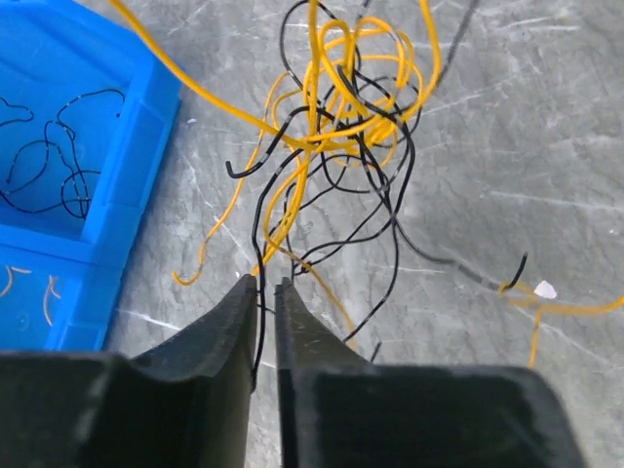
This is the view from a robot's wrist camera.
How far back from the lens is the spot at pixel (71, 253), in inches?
10.0 in

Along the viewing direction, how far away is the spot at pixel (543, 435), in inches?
1.3 in

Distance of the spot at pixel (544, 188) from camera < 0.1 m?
no

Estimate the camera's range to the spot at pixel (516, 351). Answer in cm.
22.3 cm

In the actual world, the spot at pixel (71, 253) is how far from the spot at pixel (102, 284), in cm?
3.2 cm

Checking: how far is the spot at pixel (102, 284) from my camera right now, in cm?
27.7 cm

